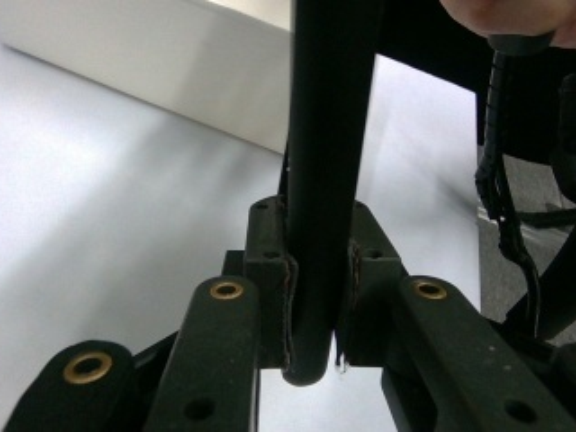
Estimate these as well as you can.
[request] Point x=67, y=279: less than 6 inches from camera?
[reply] No.
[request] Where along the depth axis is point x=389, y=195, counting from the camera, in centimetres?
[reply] Around 29.8 centimetres.
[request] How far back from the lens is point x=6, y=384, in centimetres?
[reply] Around 16.1 centimetres.
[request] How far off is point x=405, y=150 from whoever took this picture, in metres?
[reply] Around 0.340 metres.
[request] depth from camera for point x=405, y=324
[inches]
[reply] Around 2.7 inches.
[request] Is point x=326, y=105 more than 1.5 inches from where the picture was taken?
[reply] Yes.
